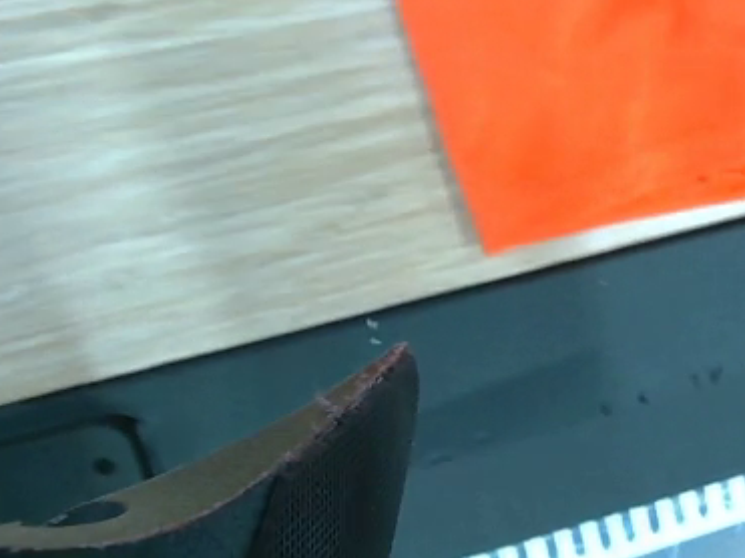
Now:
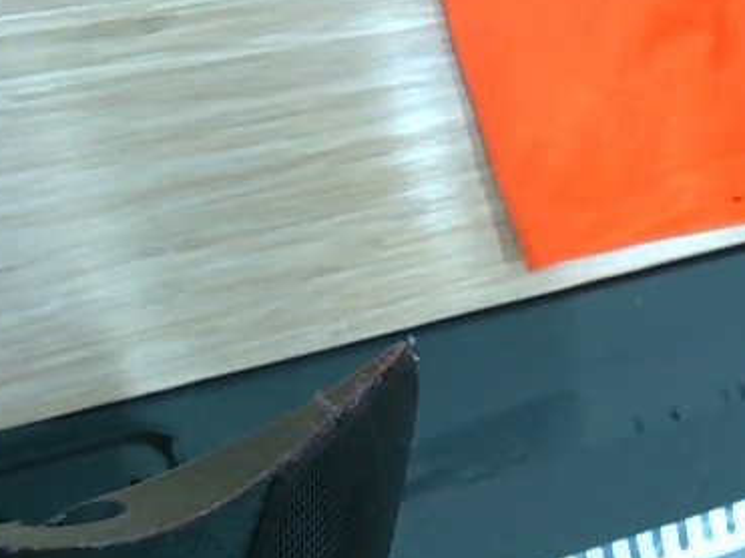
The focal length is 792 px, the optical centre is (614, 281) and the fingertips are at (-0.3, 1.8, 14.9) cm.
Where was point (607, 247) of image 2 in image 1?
[566, 230]
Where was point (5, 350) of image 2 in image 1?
out of view
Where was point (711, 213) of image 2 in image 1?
[676, 194]
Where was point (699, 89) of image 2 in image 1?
[659, 67]
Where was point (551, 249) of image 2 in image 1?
[507, 233]
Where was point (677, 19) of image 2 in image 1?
out of view
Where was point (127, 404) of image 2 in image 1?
[92, 387]
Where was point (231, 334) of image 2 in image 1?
[192, 318]
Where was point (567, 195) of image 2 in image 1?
[522, 178]
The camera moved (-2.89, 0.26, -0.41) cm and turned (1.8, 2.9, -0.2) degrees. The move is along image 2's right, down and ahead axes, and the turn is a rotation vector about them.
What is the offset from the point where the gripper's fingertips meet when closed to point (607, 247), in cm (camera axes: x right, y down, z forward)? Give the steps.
Match in image 1: (566, 230)
Lens distortion: small
With the camera's turn undone = (566, 230) rotated by (-1.8, -2.9, 0.2) degrees = (526, 255)
Parallax in x = 526 - 607 = -81 px
Pixels from centre = 526 - 614 = -88 px
Depth = (focal length · move right - pixels from centre · move ahead) / parallax = (792 · (-2.89) - (-88) · (-0.41)) / (-81) = (-2288.88 - 36.08) / (-81) = -2324.96 / (-81) = 28.7 cm
Right of the camera = (x - centre x) · depth / focal length = (607 - 614) · 28.7 / 792 = -0.3 cm
Down from the camera = (y - centre y) · depth / focal length = (247 - 281) · 28.7 / 792 = -1.2 cm
From the fingertips = (right, down, depth) - fingertips = (-0.3, -1.2, 28.7) - (-0.3, 1.8, 14.9) = (0.0, -3.0, 13.8) cm
Between the fingers? no
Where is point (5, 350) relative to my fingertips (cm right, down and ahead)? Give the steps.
Match in image 1: out of view, so can't triangulate
Depth ≈ 24.4 cm
Right of the camera ≈ -19.1 cm
Down from the camera ≈ 2.2 cm
From the fingertips = (right, down, depth) - fingertips = (-19.1, 2.2, 24.4) - (-0.3, 1.8, 14.9) = (-18.8, 0.4, 9.5) cm
Between the fingers? no
